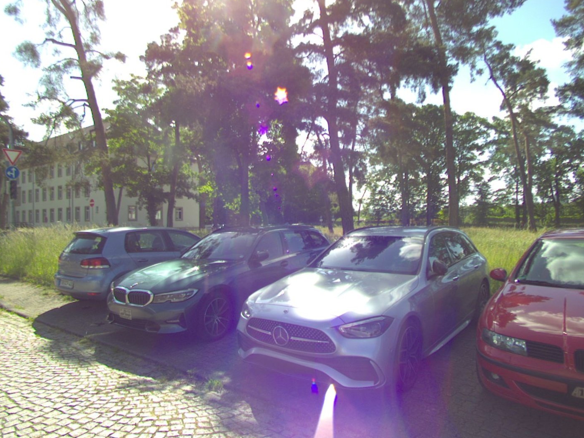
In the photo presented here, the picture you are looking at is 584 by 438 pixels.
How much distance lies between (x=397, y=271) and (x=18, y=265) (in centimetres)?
1112

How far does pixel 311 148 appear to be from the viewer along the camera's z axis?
11.7 meters

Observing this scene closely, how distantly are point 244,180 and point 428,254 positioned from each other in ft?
74.1

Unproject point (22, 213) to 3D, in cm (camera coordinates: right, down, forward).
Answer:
(-4934, -102, 7485)

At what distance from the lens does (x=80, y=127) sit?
2534 centimetres

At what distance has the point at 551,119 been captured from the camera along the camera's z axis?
153 ft

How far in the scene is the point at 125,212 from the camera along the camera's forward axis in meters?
59.6

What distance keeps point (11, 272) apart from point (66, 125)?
13839 mm

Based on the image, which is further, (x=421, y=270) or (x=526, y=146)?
(x=526, y=146)

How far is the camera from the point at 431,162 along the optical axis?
50.1 m

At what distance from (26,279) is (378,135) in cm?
1053

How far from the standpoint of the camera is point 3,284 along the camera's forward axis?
10.00 metres

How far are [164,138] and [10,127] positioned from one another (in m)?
17.8

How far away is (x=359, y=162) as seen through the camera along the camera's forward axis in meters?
14.9

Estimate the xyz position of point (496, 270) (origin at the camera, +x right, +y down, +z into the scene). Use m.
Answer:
(2.20, 0.54, 4.57)

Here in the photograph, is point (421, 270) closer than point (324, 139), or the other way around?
point (421, 270)

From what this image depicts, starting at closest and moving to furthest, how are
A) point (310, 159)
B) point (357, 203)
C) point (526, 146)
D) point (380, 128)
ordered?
point (310, 159) < point (380, 128) < point (526, 146) < point (357, 203)

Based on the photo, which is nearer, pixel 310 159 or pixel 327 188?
pixel 310 159

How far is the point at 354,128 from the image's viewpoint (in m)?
12.4

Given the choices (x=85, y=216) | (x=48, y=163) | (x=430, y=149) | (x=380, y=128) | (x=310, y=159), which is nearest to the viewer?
(x=310, y=159)

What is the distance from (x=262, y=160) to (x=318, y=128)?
14.0 m

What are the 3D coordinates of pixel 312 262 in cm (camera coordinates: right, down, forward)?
(27, 55, 553)

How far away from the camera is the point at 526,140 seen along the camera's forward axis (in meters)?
46.0
